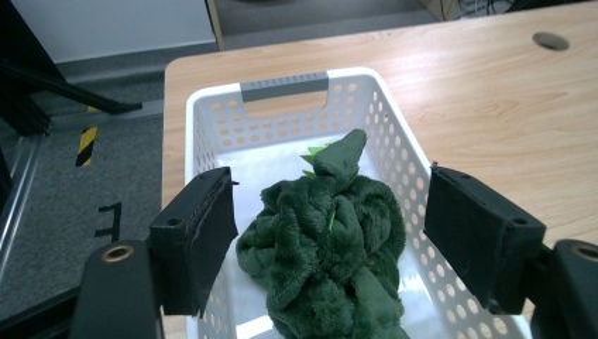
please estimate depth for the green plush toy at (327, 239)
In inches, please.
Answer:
6.6 inches
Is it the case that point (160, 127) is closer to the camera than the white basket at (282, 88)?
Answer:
No
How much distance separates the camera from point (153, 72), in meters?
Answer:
1.342 meters
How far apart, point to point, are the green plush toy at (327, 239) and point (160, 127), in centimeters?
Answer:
115.0 centimeters
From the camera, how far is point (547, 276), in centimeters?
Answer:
6.2 centimeters
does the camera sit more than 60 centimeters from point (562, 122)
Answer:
No
